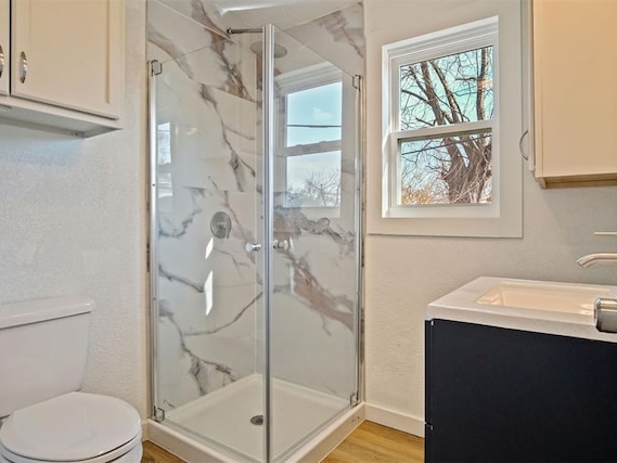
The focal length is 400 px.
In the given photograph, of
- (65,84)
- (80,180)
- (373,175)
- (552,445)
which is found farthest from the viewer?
(373,175)

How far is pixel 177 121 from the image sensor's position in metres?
2.13

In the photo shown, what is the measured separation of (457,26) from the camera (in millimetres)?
1940

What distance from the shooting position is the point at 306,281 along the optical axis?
7.00 ft

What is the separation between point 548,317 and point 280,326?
121cm

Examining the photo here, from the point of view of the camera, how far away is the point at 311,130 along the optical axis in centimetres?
212

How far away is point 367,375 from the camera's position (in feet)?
7.35

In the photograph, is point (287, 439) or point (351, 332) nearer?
point (287, 439)

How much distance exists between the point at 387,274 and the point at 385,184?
1.59 feet

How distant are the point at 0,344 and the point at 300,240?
1266 mm

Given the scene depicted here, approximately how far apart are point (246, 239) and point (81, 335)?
0.90 meters

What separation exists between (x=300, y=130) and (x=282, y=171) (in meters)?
0.29

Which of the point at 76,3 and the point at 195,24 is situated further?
the point at 195,24

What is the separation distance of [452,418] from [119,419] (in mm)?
1033

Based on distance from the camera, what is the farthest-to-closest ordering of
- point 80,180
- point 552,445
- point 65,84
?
point 80,180
point 65,84
point 552,445

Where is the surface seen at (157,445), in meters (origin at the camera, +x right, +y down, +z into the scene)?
(-0.72, 1.03, 1.94)

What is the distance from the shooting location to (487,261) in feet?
6.09

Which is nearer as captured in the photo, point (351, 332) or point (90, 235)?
point (90, 235)

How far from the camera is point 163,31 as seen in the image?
2.09 m

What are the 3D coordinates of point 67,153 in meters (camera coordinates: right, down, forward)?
(-1.00, -0.32, 1.68)

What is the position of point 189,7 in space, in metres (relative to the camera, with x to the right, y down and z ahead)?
(-0.65, -1.23, 2.22)

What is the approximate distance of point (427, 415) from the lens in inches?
45.8

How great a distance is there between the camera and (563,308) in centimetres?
144
